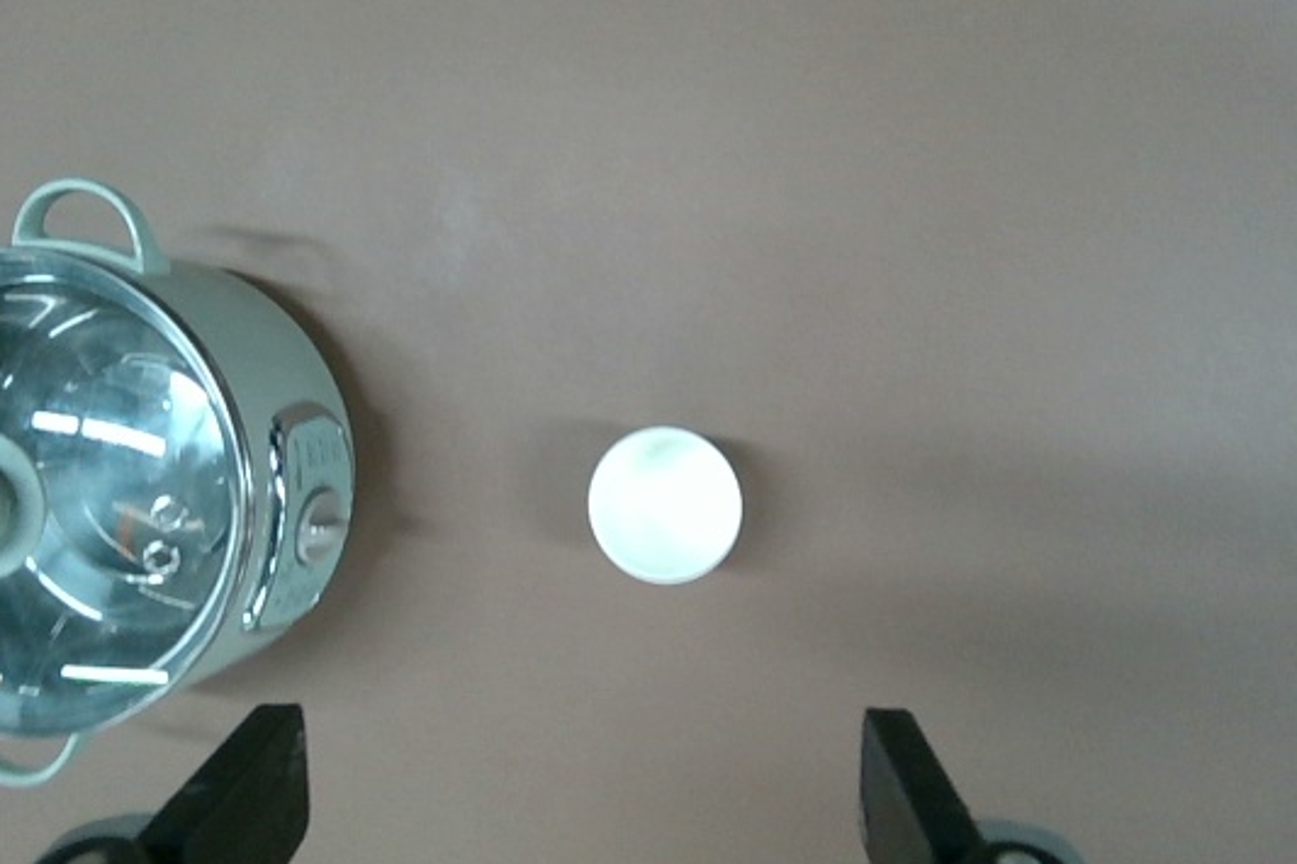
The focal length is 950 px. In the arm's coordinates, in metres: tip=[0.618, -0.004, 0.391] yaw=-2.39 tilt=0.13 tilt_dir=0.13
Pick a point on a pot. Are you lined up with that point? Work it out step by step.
Pot: pixel (108, 453)
Where the gripper would land: (692, 516)
Gap right in the image: about -0.310 m
Gap up in the image: about 0.037 m
Image right, in the arm's axes = (cos(yaw), sin(yaw)) = (cos(-2.39), sin(-2.39)) = (-0.731, -0.683)
Image up, in the arm's axes = (-sin(yaw), cos(yaw)) = (0.683, -0.731)
Move = gap right * image right + gap up * image up = -0.310 * (-0.731, -0.683) + 0.037 * (0.683, -0.731) = (0.252, 0.185) m
New position = tip + move = (0.618, -0.004) + (0.252, 0.185) = (0.870, 0.181) m
Length of the move = sqrt(0.252^2 + 0.185^2) = 0.313 m
Lined up (within 0.02 m)? 0.313 >= 0.02, so no
